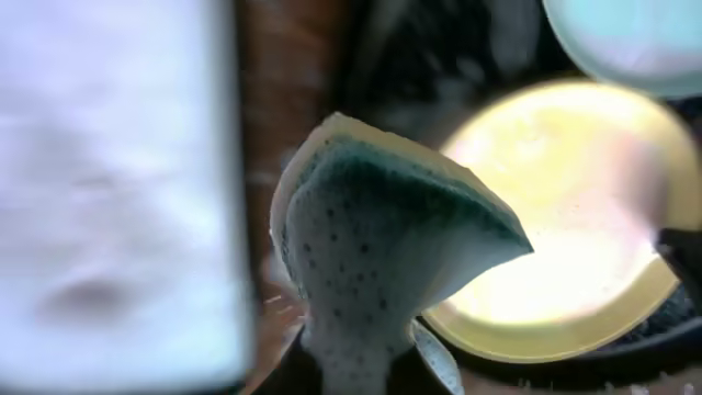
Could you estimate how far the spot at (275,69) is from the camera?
~0.205 m
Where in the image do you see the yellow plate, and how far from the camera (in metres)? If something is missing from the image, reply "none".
(570,241), 0.240 m
